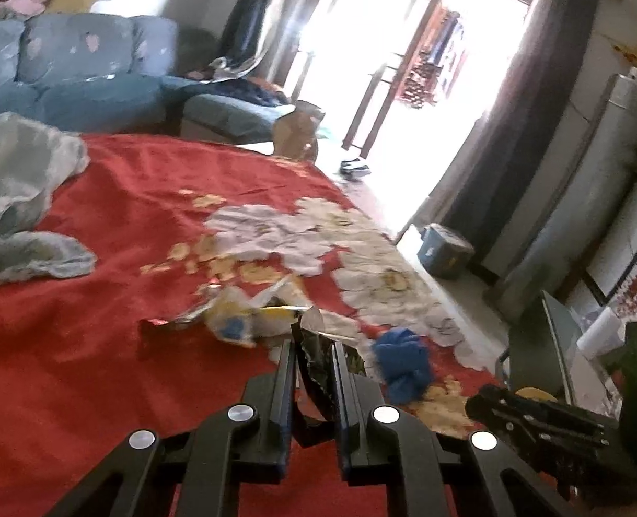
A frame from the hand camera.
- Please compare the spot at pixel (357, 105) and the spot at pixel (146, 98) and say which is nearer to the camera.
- Between the spot at pixel (357, 105) and the spot at pixel (146, 98), the one closer to the camera is the spot at pixel (146, 98).
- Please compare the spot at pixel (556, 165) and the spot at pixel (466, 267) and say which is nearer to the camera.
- Between the spot at pixel (556, 165) and the spot at pixel (466, 267), the one closer to the camera is the spot at pixel (556, 165).
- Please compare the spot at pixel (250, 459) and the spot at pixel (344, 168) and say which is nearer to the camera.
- Between the spot at pixel (250, 459) and the spot at pixel (344, 168), the one closer to the camera is the spot at pixel (250, 459).
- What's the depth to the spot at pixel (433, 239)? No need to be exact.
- Relative to the camera, the spot at pixel (433, 239) sits at a depth of 1.9 meters.
